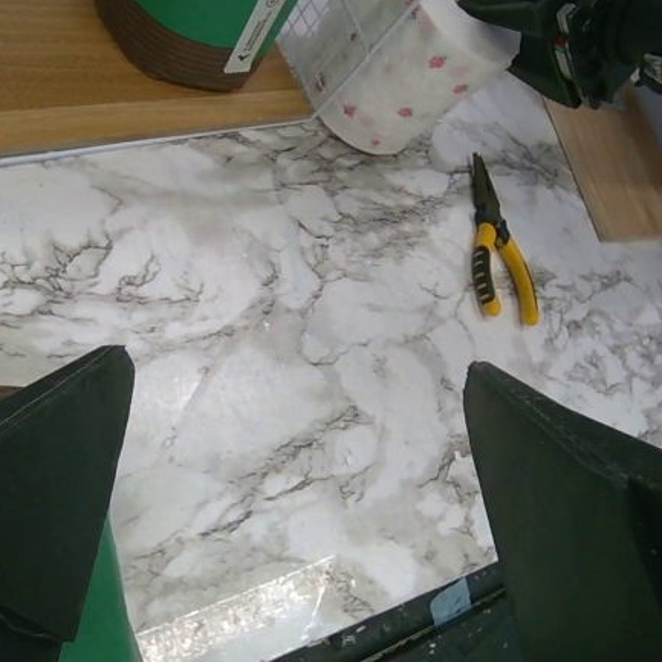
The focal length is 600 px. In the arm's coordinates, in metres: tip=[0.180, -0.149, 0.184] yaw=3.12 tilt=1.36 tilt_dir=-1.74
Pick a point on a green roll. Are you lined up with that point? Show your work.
Green roll: at (194, 3)
Spot straight below the gripper: (97, 474)
Error right in the picture: about -0.006 m (measured in the arm's xy plane; from this camera angle, the point appears right of the landing spot)
Error up in the picture: about 0.232 m
Picture right, in the arm's axes = (cos(yaw), sin(yaw)) = (cos(3.12), sin(3.12)) = (-1.000, 0.022)
Picture up, in the arm's axes = (-sin(yaw), cos(yaw)) = (-0.022, -1.000)
Move = error right * picture right + error up * picture up = -0.006 * (-1.000, 0.022) + 0.232 * (-0.022, -1.000) = (0.001, -0.232) m
Target = tip + move = (0.180, -0.149) + (0.001, -0.232) = (0.181, -0.381) m
Distance to move = sqrt(0.001^2 + (-0.232)^2) = 0.232 m
Lined up (within 0.02 m)? 0.232 >= 0.02, so no
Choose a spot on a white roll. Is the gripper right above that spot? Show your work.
White roll: at (442, 51)
Spot straight below the gripper: (97, 474)
Error right in the picture: about 0.139 m
Error up in the picture: about 0.249 m
Picture right, in the arm's axes = (cos(yaw), sin(yaw)) = (cos(3.12), sin(3.12)) = (-1.000, 0.022)
Picture up, in the arm's axes = (-sin(yaw), cos(yaw)) = (-0.022, -1.000)
Move = error right * picture right + error up * picture up = 0.139 * (-1.000, 0.022) + 0.249 * (-0.022, -1.000) = (-0.144, -0.246) m
Target = tip + move = (0.180, -0.149) + (-0.144, -0.246) = (0.036, -0.395) m
Distance to move = sqrt((-0.144)^2 + (-0.246)^2) = 0.285 m
Lined up (within 0.02 m)? 0.285 >= 0.02, so no
